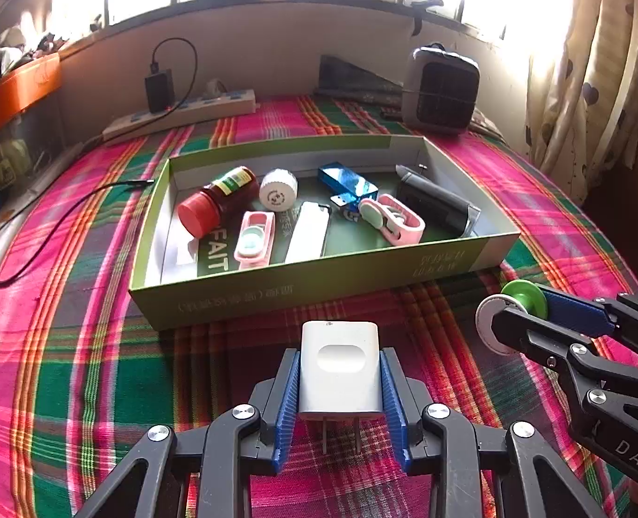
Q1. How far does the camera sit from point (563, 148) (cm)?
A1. Approximately 40.5 cm

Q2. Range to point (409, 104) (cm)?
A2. Approximately 35.9 cm

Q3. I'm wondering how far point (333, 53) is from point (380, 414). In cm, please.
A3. Approximately 55.5 cm

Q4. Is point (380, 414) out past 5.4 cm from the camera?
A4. Yes

